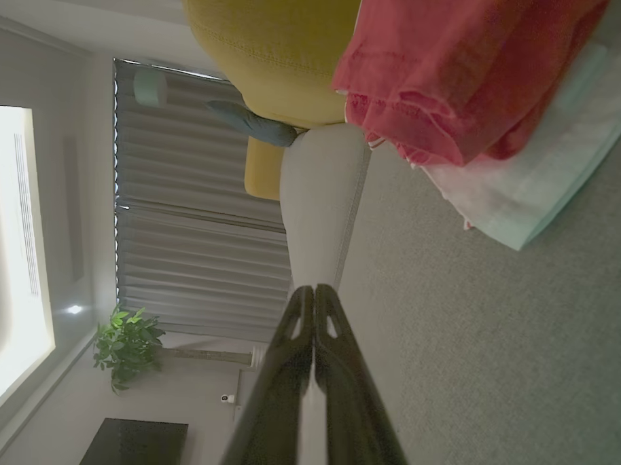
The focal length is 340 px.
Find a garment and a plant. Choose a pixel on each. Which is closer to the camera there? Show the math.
Garment: pixel (454, 64), depth ~ 10.7 cm
Plant: pixel (128, 341), depth ~ 337.7 cm
Comparison: 10.7 < 337.7
Answer: garment
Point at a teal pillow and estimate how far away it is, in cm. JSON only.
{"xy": [275, 132], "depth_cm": 179.2}
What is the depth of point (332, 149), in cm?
81.2
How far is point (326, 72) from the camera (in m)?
0.51
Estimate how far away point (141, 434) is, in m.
2.80
